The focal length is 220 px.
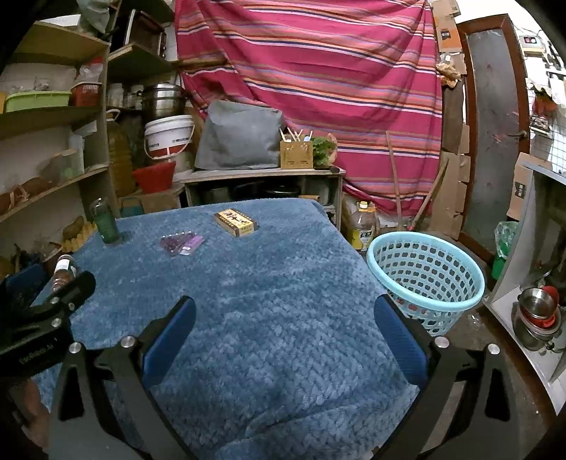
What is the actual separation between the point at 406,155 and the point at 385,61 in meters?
0.710

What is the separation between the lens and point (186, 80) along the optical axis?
1050 millimetres

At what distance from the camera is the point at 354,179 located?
1410 mm

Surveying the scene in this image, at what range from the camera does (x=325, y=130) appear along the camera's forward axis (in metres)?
1.251

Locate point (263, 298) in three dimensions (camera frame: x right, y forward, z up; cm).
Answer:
(-2.8, 29.3, -9.1)

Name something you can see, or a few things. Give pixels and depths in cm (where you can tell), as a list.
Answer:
- light-blue plastic basket (424,279): 45.0 cm
- low bench (261,176)
- striped curtain (318,78): 109.3 cm

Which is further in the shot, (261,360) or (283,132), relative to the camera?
(283,132)

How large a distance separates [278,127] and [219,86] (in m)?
0.534

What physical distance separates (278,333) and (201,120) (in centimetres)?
133.5

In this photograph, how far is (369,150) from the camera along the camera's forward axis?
134.0 centimetres

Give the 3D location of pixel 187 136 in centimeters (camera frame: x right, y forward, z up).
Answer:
(-53.9, 104.9, 53.7)

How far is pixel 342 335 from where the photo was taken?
0.225m

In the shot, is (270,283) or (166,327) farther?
(270,283)

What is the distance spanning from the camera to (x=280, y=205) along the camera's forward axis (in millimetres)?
633

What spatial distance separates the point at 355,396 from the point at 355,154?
4.701 ft

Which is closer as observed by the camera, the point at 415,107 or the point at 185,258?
the point at 185,258

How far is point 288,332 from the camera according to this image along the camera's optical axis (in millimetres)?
237

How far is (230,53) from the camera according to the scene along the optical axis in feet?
3.171
